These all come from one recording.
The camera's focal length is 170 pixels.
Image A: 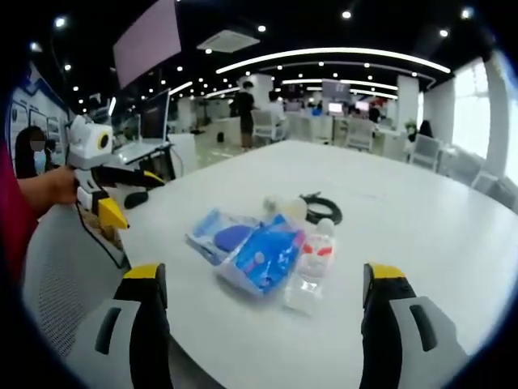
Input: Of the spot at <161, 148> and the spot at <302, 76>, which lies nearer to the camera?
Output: the spot at <161, 148>
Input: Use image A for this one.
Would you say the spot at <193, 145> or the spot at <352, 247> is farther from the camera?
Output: the spot at <193, 145>
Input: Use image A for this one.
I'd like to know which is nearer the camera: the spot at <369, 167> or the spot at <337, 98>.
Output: the spot at <369, 167>
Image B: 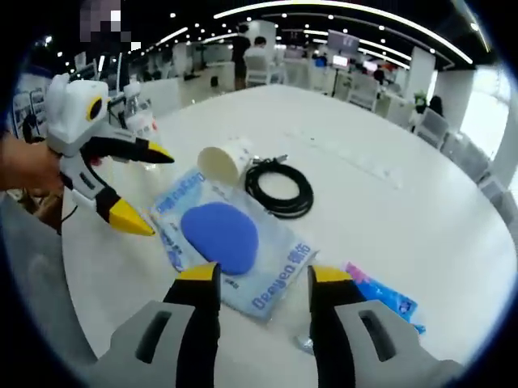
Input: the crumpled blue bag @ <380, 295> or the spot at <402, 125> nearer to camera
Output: the crumpled blue bag @ <380, 295>
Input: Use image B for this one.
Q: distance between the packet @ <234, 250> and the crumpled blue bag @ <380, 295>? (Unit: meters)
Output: 0.177 m
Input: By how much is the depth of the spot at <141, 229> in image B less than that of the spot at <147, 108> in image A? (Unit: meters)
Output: 0.581 m
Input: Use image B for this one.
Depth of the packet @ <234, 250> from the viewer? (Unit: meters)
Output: 0.182 m
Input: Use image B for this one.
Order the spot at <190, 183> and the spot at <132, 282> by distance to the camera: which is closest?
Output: the spot at <132, 282>
